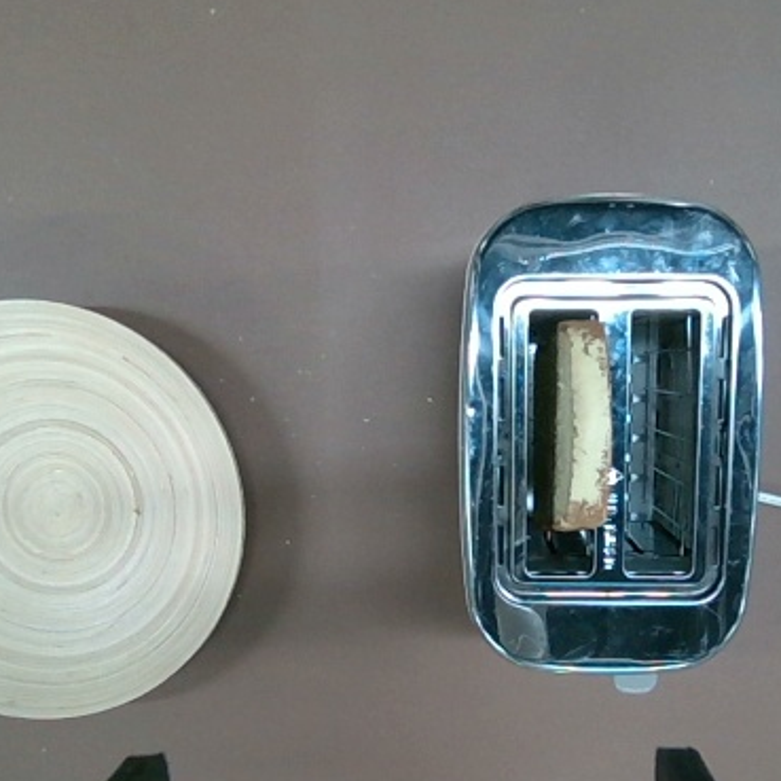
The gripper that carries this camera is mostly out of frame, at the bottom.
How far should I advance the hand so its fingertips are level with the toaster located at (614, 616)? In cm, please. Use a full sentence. Counting only the direction the gripper points, the toaster located at (614, 616) is ahead of the jaw tips by 26.9cm.
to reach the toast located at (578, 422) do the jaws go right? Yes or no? yes
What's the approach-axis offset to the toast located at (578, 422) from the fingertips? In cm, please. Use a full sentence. The axial distance from the jaws to the toast located at (578, 422) is 26.0cm.
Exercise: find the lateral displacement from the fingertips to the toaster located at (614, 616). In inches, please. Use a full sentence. Lining my fingers up with the toaster located at (614, 616) takes a sideways move of 3.6in to the right.
